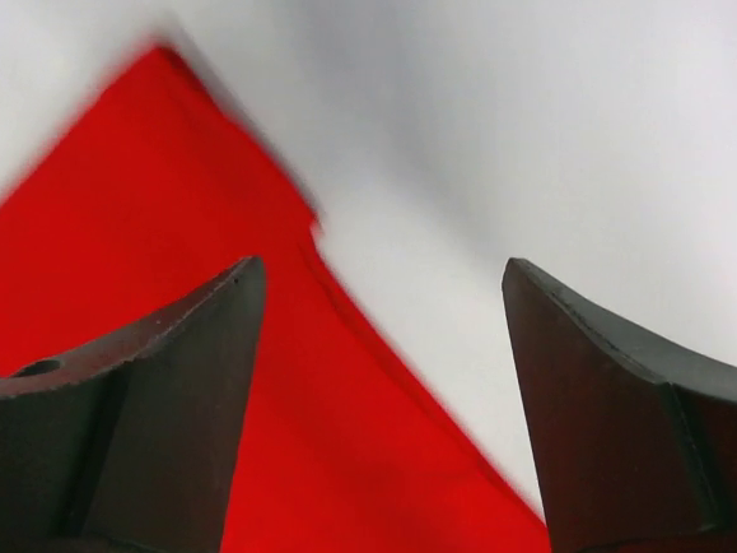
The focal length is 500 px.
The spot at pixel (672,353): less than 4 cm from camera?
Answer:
No
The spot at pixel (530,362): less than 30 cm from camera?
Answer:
Yes
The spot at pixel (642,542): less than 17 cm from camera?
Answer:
Yes
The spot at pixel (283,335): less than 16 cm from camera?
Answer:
No
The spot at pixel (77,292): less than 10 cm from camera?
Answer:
No
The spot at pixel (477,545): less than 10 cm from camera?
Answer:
No
